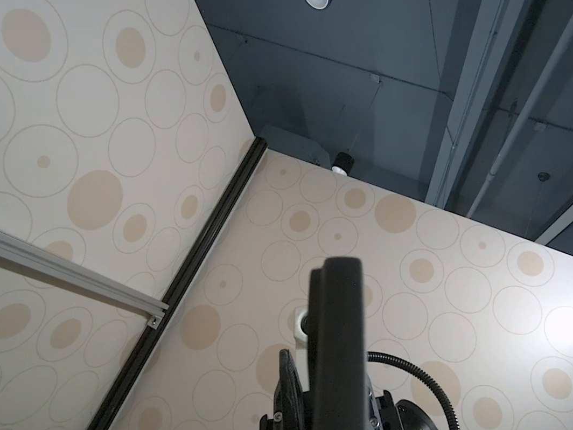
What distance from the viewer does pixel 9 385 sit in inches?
25.91

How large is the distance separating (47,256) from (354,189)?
0.674 m

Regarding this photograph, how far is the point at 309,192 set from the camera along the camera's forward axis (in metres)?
1.001

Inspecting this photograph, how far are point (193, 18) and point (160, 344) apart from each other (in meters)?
0.682

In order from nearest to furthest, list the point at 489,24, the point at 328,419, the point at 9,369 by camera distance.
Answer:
the point at 328,419 → the point at 9,369 → the point at 489,24

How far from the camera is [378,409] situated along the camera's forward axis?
0.249m

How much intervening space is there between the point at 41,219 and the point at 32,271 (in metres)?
0.085

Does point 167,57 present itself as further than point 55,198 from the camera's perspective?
Yes

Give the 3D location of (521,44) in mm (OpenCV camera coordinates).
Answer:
(1618, -1082, 2408)

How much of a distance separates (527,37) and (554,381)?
2.448 m

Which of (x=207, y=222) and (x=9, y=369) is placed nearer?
(x=9, y=369)

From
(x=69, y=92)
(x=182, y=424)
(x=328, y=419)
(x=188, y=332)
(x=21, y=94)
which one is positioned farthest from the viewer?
(x=188, y=332)

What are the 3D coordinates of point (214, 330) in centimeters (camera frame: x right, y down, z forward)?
(-17.2, 26.7, 89.5)

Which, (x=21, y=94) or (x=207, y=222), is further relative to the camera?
(x=207, y=222)

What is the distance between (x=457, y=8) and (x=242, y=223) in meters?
2.357

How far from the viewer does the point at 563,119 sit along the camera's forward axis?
8.579ft

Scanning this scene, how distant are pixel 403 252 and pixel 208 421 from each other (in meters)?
0.583

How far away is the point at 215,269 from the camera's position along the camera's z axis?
3.168 ft

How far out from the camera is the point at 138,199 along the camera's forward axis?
0.779 metres

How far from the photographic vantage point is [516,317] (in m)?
0.742

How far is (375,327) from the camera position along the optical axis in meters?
0.807

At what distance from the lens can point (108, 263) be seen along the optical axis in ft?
2.482

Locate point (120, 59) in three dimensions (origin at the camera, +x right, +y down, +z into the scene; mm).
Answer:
(-267, -236, 659)
